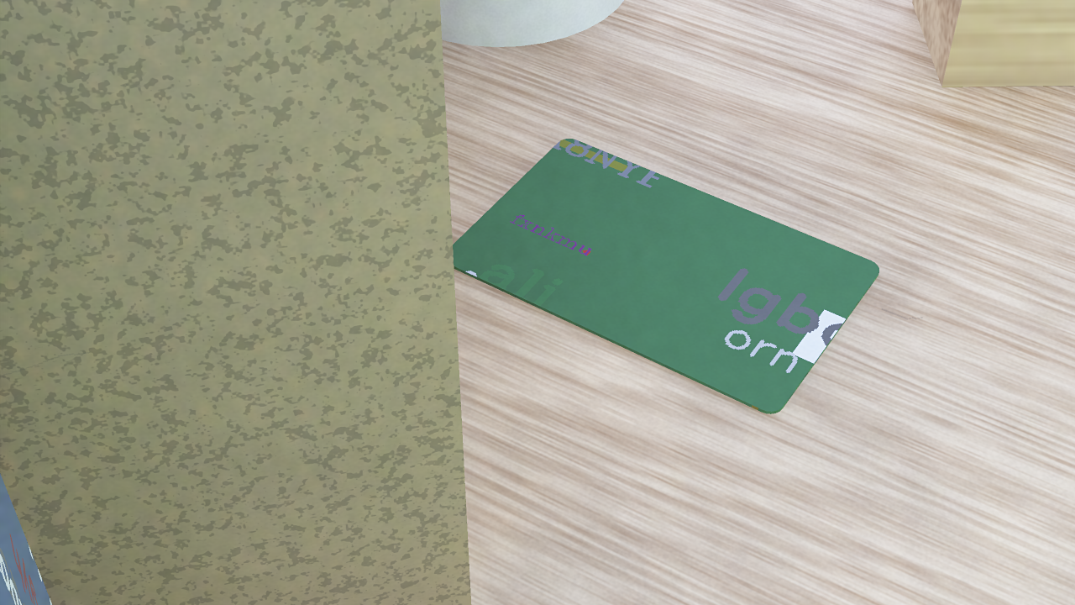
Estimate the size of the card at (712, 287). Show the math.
Actual size ≈ 8.6 cm
Edges: (507, 192), (829, 342)
Size in the image = √((829 - 507)² + (342 - 192)²) = 355 px
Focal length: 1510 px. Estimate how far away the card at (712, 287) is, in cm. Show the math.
Distance from the camera = focal length · actual size / size in the image = 1510 · 8.6 / 355 = 36.6 cm
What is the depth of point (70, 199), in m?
0.19
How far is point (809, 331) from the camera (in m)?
0.33
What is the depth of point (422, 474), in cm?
24.6
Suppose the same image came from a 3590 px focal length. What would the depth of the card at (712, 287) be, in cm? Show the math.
Distance from the camera = focal length · actual size / size in the image = 3590 · 8.6 / 355 = 87.0 cm
